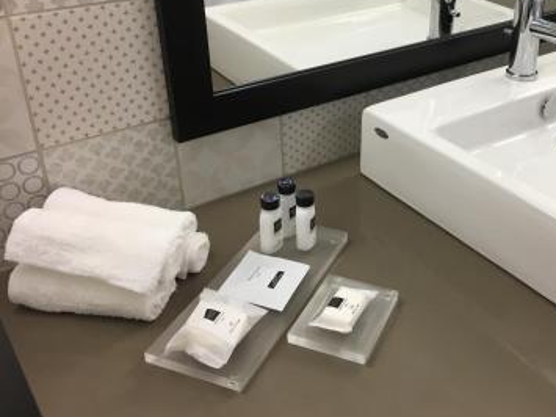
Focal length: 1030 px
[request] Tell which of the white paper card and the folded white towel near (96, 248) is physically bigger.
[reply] the folded white towel
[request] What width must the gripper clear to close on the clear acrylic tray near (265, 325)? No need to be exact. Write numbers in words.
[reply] eleven centimetres
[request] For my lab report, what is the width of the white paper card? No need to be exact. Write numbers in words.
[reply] seven centimetres
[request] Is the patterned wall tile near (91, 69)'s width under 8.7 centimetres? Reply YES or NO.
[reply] NO
